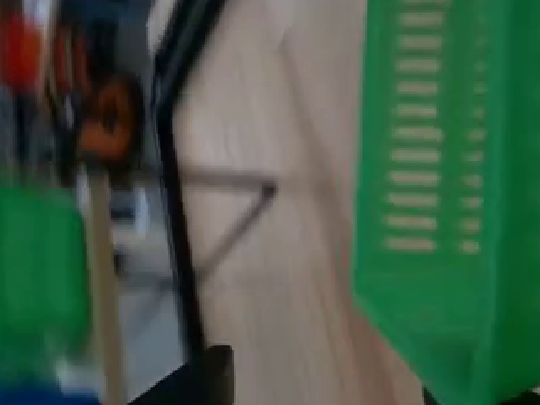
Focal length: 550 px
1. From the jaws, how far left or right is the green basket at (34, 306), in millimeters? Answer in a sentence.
The arm's lateral step to align the jaws with the green basket at (34, 306) is 167 millimetres to the left.
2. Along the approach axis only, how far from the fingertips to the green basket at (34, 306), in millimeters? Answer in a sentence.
Only counting the approach direction, the green basket at (34, 306) is forward of the fingertip plane by 210 millimetres.
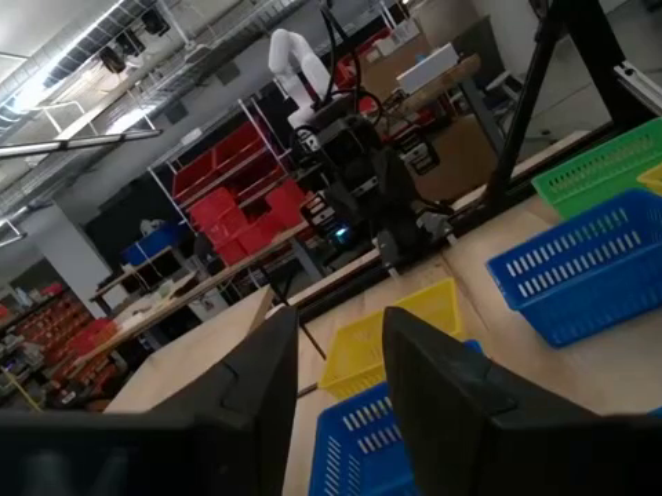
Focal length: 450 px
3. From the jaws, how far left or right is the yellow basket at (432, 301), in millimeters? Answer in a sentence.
The arm's lateral step to align the jaws with the yellow basket at (432, 301) is 127 millimetres to the right.
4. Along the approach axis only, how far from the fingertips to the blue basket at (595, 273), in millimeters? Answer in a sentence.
Only counting the approach direction, the blue basket at (595, 273) is forward of the fingertip plane by 220 millimetres.
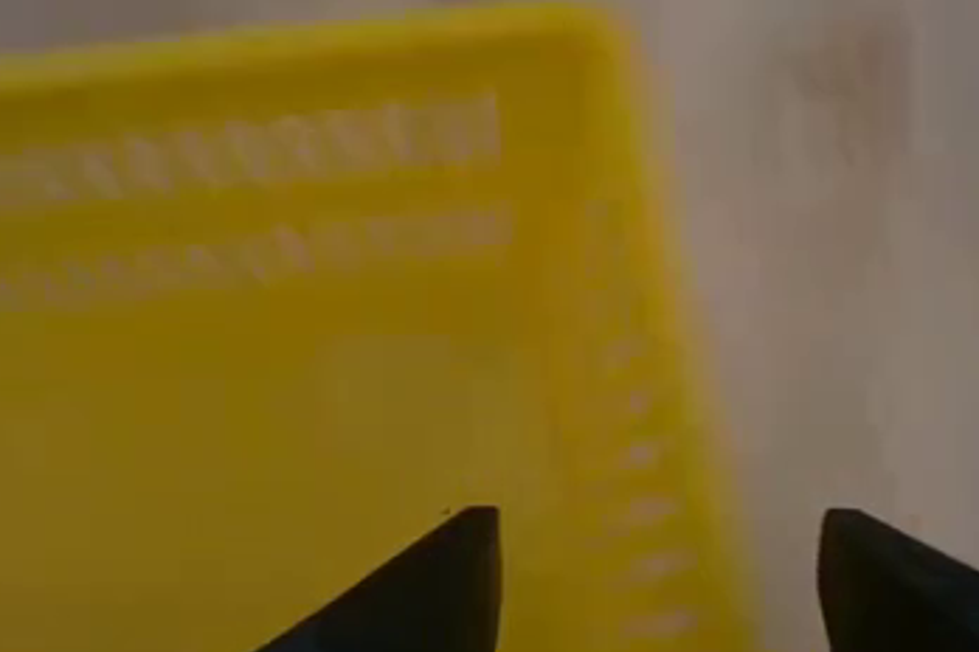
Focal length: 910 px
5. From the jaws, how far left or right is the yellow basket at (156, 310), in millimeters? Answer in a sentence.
The arm's lateral step to align the jaws with the yellow basket is 83 millimetres to the left.
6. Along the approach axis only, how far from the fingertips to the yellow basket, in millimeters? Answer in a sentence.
Only counting the approach direction, the yellow basket is forward of the fingertip plane by 50 millimetres.
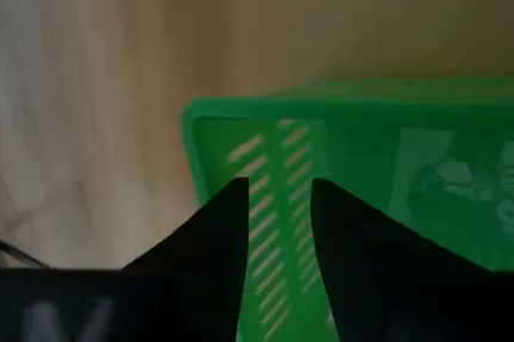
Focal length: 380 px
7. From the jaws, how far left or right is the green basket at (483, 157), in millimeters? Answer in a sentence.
The arm's lateral step to align the jaws with the green basket is 57 millimetres to the right.
